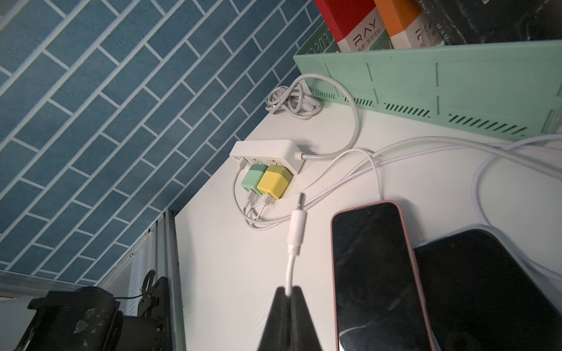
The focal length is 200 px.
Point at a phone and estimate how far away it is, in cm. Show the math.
Pixel: (381, 313)
Opposite edges: (334, 293), (418, 273)
Size in pixels = sqrt((418 - 334)**2 + (293 - 273)**2) = 86 px
Actual size ~ 7.5 cm
Distance from the camera = focal length * actual size / size in pixels = 200 * 7.5 / 86 = 17.4 cm
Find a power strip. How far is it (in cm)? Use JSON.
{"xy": [270, 152], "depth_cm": 30.4}
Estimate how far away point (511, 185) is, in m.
0.166
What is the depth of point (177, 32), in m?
0.388
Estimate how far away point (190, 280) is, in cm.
33.6
